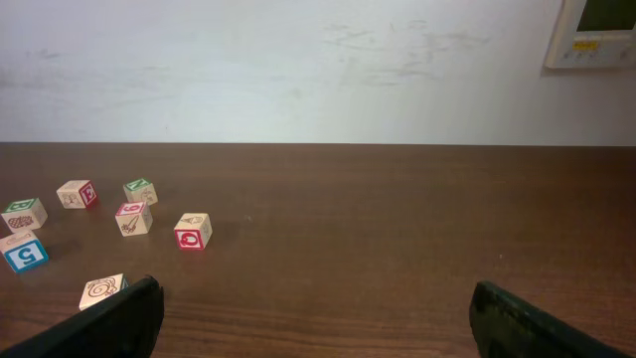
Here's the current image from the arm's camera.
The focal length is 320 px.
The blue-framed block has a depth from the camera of 34.6 centimeters.
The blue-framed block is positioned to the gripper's left.
